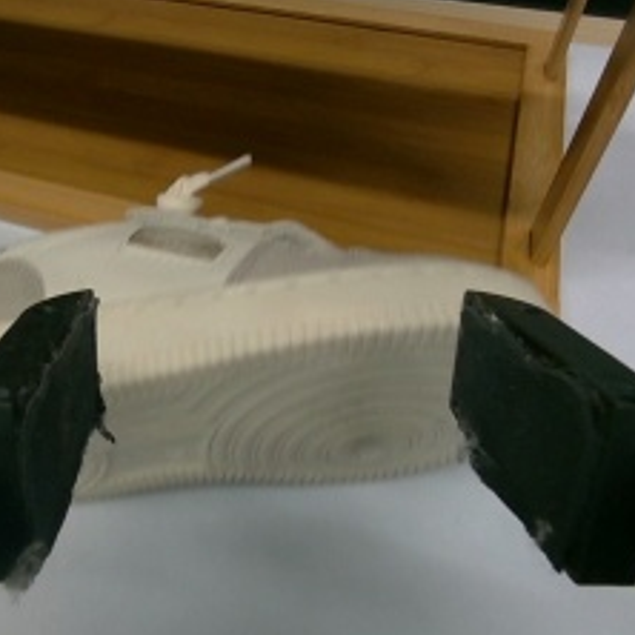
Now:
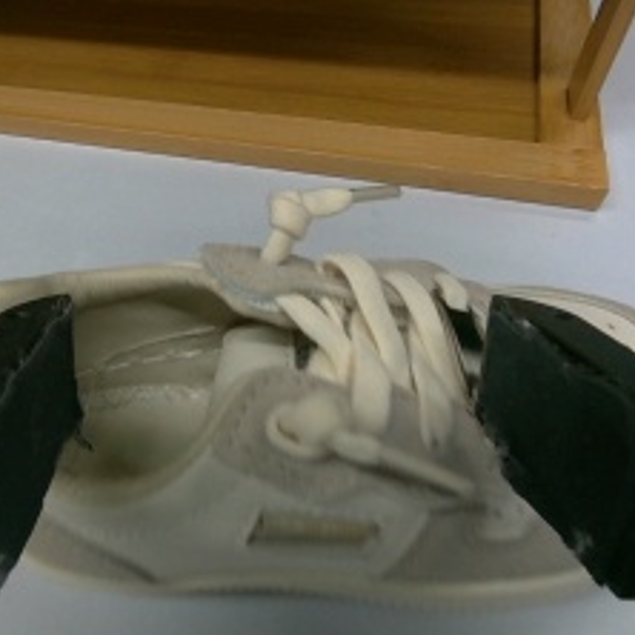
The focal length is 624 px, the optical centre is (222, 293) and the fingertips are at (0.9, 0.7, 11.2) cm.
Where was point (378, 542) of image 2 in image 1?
out of view
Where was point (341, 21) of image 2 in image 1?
[324, 134]
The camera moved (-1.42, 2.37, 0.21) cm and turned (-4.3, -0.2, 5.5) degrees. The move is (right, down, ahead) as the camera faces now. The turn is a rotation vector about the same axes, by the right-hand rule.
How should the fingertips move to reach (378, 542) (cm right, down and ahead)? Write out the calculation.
Same point in image 1: out of view, so can't triangulate
Estimated depth: about 10.6 cm
Right of the camera = (x - centre x) * depth / focal length = (378 - 222) * 10.6 / 624 = 2.6 cm
Down from the camera = (y - centre y) * depth / focal length = (542 - 293) * 10.6 / 624 = 4.2 cm
Offset = (right, down, depth) - fingertips = (2.6, 4.2, 10.6) - (0.9, 0.7, 11.2) = (1.7, 3.5, -0.6) cm
Would closing now pinch that exact spot? no
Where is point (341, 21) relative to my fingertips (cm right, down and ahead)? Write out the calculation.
Same point in image 1: (324, 134)
Lens distortion: small
With the camera's turn undone = (324, 134) rotated by (4.3, 0.2, -5.5) degrees = (310, 74)
Shift in y = 74 - 21 = 53 px
Pixels from centre = 74 - 293 = -219 px
Depth = (focal length * move down - pixels from centre * move ahead) / shift = (624 * 2.37 - (-219) * 0.21) / 53 = (1478.88 - (-45.99)) / 53 = 1524.87 / 53 = 28.8 cm
Right of the camera = (x - centre x) * depth / focal length = (341 - 222) * 28.8 / 624 = 5.5 cm
Down from the camera = (y - centre y) * depth / focal length = (21 - 293) * 28.8 / 624 = -12.6 cm
Offset = (right, down, depth) - fingertips = (5.5, -12.6, 28.8) - (0.9, 0.7, 11.2) = (4.6, -13.3, 17.6) cm
Would closing now pinch that exact spot? no
